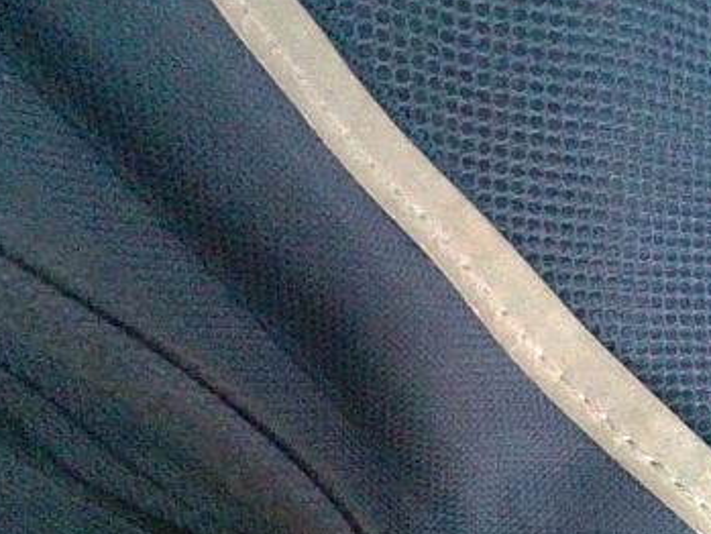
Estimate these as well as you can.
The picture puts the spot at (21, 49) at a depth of 80 millimetres.
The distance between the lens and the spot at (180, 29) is 81 millimetres.
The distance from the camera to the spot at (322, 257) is 86 millimetres.
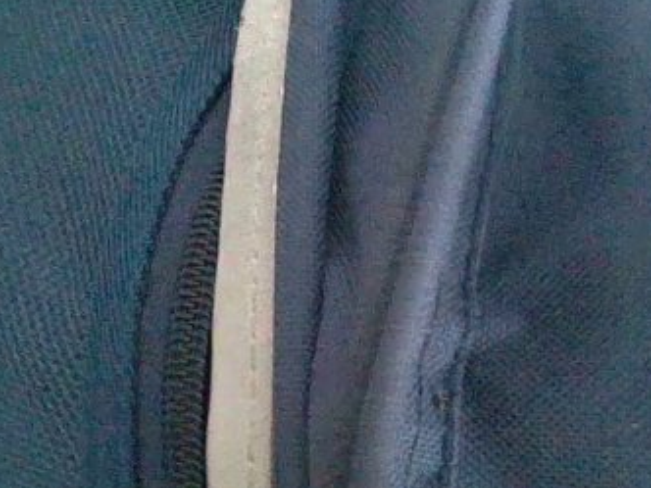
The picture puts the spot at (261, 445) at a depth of 95 millimetres.
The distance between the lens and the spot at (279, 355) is 95 millimetres.
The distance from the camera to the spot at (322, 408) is 85 millimetres.
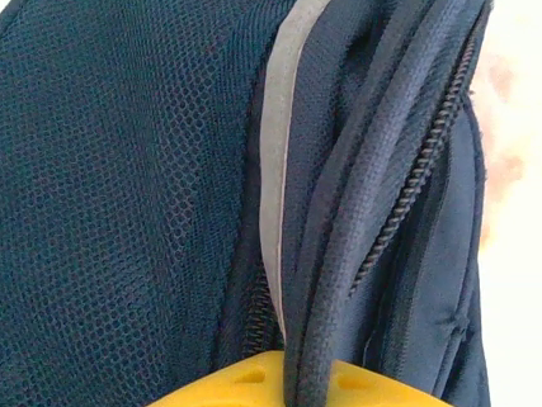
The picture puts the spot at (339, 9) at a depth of 114 millimetres.
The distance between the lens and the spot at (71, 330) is 157 millimetres.
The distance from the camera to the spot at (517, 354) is 326 millimetres.
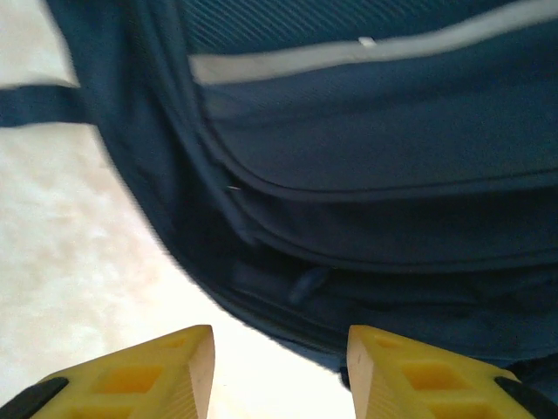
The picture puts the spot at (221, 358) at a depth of 199 millimetres.
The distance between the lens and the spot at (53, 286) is 220 millimetres.
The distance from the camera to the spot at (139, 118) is 164 millimetres.
